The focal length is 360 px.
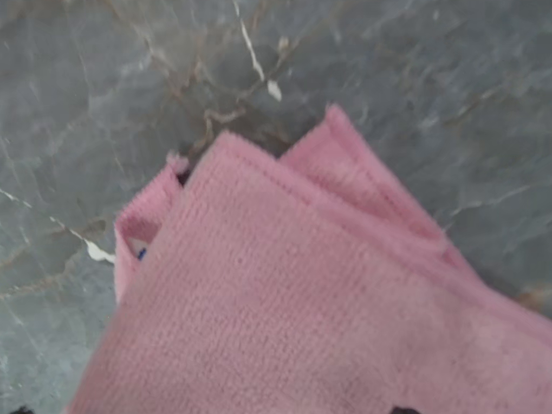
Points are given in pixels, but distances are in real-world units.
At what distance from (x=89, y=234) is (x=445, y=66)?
0.130 metres

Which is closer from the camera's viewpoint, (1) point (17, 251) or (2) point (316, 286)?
(2) point (316, 286)

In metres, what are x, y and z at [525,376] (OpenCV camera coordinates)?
(0.071, 0.046, 0.118)

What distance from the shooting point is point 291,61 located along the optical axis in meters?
0.120

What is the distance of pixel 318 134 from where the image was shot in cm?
11.9

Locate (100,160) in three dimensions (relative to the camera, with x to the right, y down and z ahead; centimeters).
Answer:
(-6.6, -1.6, 12.8)

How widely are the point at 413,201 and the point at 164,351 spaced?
0.287ft

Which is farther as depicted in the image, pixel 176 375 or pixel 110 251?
pixel 110 251

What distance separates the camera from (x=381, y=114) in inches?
4.70

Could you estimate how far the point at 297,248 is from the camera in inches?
4.48

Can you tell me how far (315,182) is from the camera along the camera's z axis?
0.383 ft

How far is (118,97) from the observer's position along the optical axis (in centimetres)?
12.5

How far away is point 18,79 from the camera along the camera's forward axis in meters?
0.127

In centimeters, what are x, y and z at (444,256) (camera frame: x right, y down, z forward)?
(4.9, 1.4, 11.9)

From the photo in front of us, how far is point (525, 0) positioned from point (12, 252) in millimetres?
191

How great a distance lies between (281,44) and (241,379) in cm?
9.9

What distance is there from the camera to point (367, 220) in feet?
0.380

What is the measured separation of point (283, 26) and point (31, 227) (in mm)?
118

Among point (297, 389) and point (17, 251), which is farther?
point (17, 251)

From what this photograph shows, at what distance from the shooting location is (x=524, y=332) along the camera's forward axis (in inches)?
4.66

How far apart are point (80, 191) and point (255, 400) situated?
9.4cm
